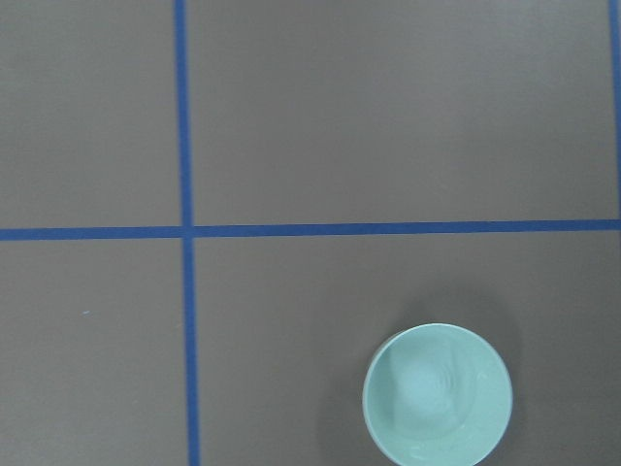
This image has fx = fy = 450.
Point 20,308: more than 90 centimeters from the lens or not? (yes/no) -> No.
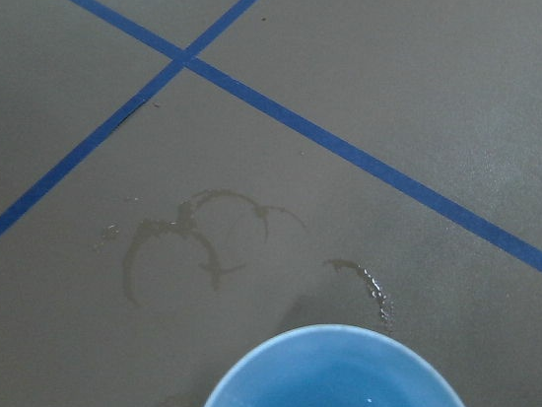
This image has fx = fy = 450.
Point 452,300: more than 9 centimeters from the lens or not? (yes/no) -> Yes.
